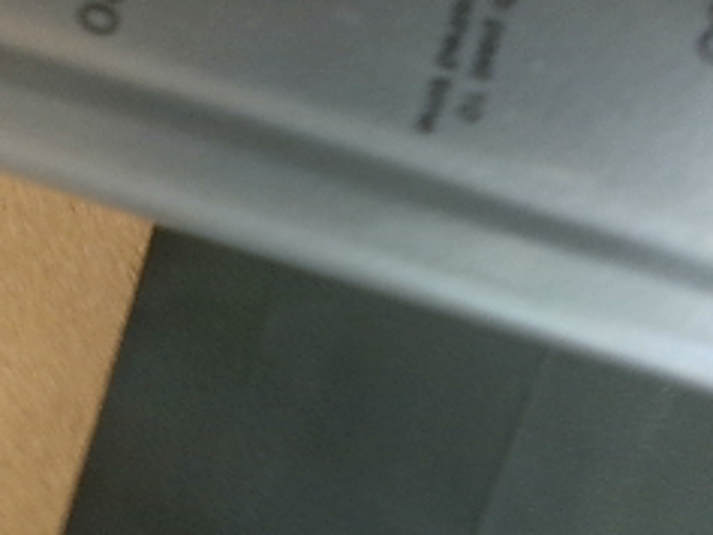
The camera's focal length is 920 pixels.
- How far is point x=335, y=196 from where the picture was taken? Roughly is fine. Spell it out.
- six centimetres
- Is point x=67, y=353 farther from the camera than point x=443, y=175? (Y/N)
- Y
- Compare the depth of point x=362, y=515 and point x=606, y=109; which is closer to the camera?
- point x=606, y=109
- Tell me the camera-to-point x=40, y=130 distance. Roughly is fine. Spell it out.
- six centimetres
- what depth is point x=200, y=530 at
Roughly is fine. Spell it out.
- forty-six centimetres
